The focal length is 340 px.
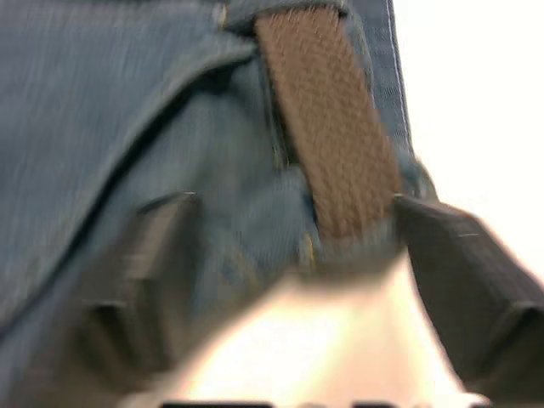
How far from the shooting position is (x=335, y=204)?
9.8 centimetres

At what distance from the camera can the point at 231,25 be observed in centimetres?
12.2

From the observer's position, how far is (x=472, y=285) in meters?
0.07

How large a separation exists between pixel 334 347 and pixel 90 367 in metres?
0.09

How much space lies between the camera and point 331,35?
0.394 ft

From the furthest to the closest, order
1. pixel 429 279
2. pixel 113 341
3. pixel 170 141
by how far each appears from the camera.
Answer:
pixel 170 141 > pixel 429 279 > pixel 113 341

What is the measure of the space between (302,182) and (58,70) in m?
0.09

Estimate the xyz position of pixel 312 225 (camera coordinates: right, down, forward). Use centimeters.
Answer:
(1.2, 0.7, 10.0)

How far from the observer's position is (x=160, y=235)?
0.07m

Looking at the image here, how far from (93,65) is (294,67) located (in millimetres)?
69

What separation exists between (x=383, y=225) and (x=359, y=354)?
5.6cm

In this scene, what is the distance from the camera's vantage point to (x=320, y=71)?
0.377 ft

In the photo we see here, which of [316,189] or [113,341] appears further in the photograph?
[316,189]

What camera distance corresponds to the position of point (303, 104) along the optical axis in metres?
0.11

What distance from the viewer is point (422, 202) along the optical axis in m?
0.09

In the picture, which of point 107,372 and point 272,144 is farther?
point 272,144

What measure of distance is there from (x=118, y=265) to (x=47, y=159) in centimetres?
5.9

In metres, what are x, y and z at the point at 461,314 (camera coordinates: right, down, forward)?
(0.040, 0.023, 0.069)

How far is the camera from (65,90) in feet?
0.35

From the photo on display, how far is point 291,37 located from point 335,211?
65 mm

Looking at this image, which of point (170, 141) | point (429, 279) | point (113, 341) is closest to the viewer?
point (113, 341)

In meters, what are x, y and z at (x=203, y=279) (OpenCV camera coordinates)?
(-0.020, 0.022, 0.098)

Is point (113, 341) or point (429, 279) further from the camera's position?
point (429, 279)
